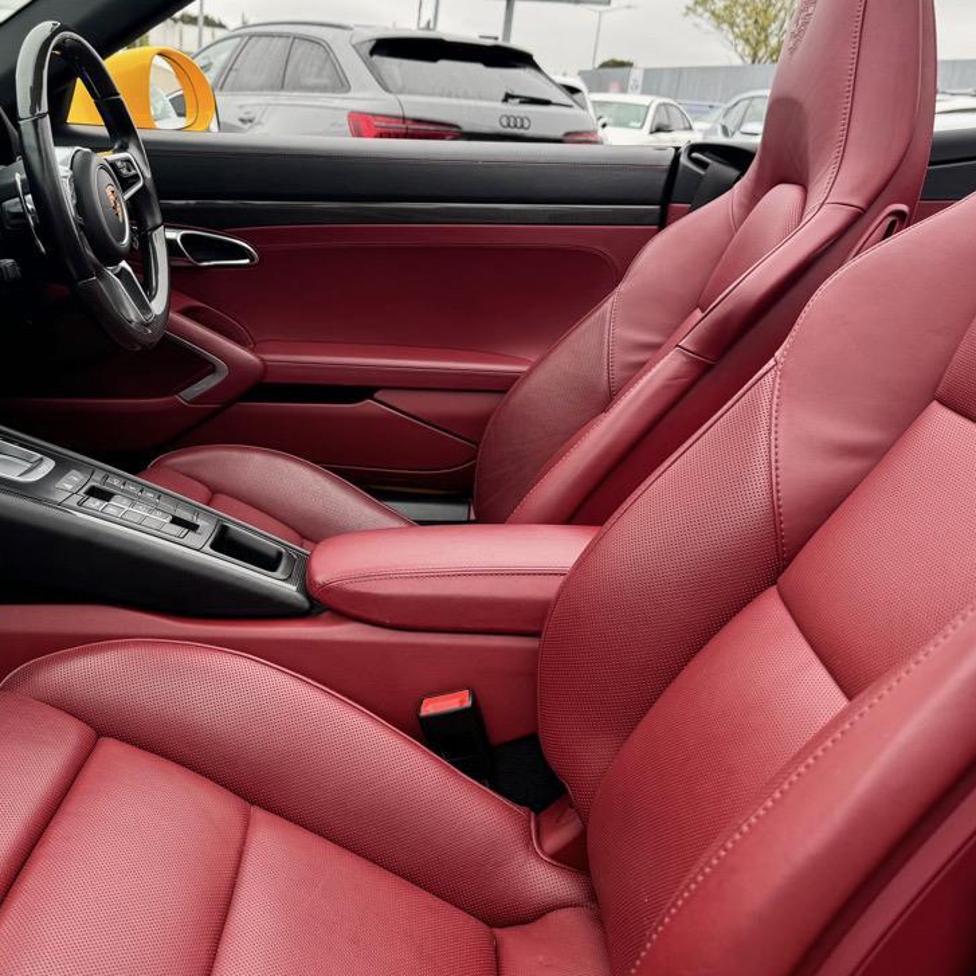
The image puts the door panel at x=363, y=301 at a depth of 185 cm.
